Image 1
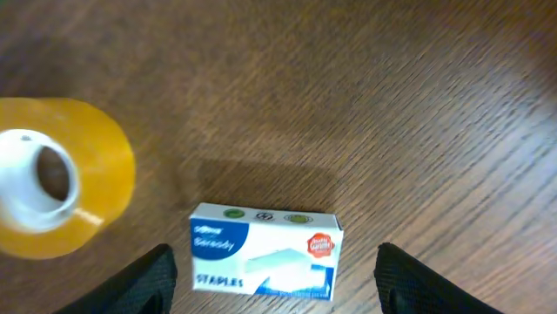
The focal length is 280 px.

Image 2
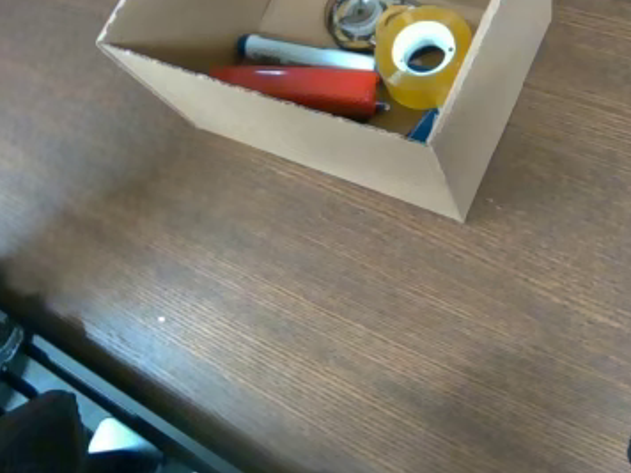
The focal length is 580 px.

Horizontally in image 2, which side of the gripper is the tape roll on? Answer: right
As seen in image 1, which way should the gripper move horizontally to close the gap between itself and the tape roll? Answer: left
